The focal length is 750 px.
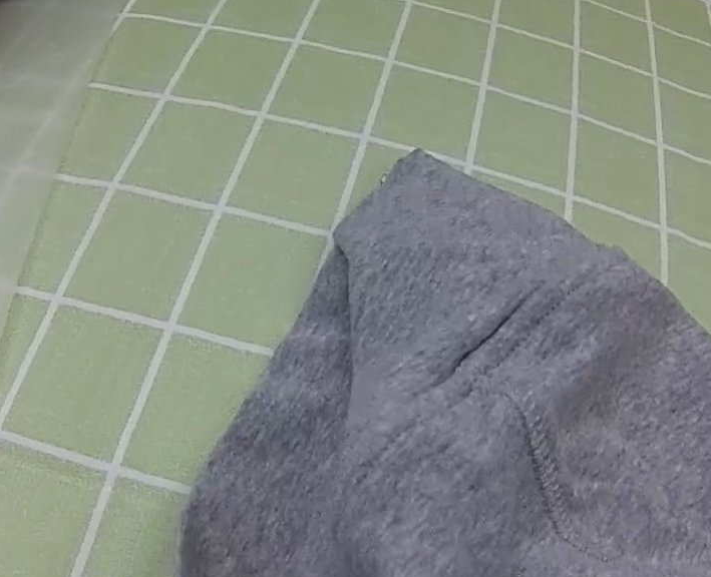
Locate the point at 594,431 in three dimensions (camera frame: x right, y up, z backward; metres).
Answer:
(0.063, -0.036, -0.187)

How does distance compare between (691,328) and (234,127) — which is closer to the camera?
(691,328)

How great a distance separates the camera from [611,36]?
331 millimetres

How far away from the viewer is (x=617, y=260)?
21.5cm

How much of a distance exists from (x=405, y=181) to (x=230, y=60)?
95 millimetres

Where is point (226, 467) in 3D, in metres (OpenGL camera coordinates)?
(-0.034, -0.047, -0.191)

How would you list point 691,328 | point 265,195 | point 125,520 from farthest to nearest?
point 265,195
point 691,328
point 125,520

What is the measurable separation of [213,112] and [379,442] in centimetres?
15.1

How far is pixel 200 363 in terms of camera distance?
215mm

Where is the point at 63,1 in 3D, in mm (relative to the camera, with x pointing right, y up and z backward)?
(-127, 135, -304)

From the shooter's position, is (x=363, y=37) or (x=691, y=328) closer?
(x=691, y=328)

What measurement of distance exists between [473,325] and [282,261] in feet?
0.23

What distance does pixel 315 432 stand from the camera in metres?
0.20

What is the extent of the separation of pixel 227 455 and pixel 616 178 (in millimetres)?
182

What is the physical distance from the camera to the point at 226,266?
23.4 cm

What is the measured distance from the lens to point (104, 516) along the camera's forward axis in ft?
0.61

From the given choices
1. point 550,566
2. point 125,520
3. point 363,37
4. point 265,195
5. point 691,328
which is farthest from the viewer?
point 363,37

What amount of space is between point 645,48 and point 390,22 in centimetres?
12.4

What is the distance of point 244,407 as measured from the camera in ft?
0.67

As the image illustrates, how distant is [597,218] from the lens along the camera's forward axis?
265 mm

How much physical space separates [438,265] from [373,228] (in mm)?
28

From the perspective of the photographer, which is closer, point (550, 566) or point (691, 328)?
point (550, 566)

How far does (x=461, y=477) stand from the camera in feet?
0.55
